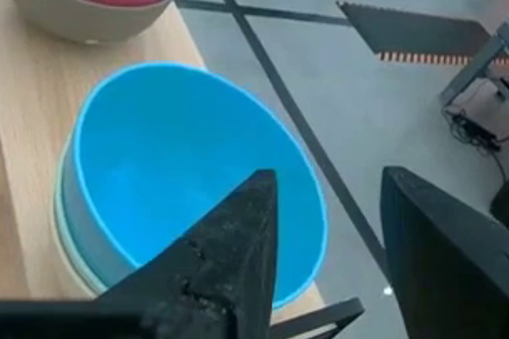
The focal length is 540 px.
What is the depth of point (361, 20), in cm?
312.2
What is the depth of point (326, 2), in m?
3.07
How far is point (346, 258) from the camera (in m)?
1.80
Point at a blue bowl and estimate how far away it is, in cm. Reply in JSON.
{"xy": [177, 134], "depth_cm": 33.6}
